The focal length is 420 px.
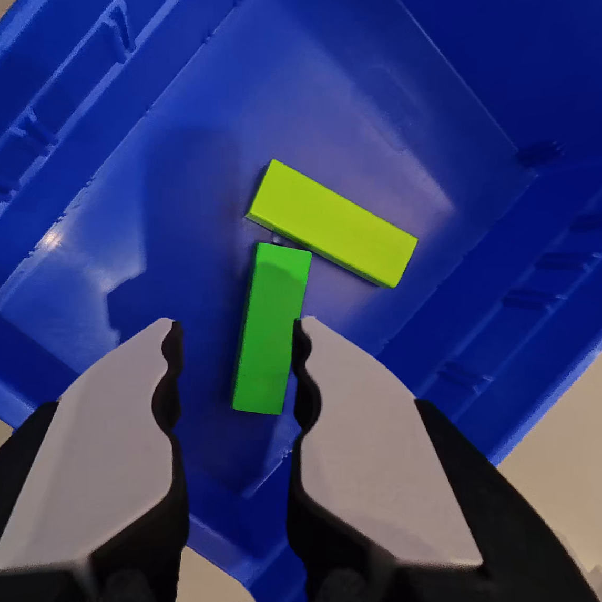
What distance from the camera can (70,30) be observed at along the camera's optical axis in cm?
12.9

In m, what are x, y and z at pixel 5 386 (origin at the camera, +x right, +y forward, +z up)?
(-0.128, 0.161, -0.037)

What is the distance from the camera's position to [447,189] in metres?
0.266

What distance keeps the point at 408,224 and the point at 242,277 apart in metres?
0.100

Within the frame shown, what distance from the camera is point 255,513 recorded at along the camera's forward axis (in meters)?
0.232

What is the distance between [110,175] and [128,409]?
16.4 cm

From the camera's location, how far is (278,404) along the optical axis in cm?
22.9

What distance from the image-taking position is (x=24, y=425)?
7.7 cm

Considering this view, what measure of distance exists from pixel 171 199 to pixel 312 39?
4.26 inches

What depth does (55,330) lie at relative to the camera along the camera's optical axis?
0.208 meters

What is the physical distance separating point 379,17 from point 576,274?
0.529ft

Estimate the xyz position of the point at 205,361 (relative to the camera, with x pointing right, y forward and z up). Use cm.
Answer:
(-5.7, 23.3, -3.7)

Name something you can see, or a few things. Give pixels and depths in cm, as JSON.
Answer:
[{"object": "lime pillar block", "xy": [332, 223], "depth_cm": 23.0}, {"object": "green pillar block", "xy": [269, 327], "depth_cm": 22.5}]

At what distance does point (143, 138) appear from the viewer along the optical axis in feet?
0.704

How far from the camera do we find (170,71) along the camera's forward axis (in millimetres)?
208
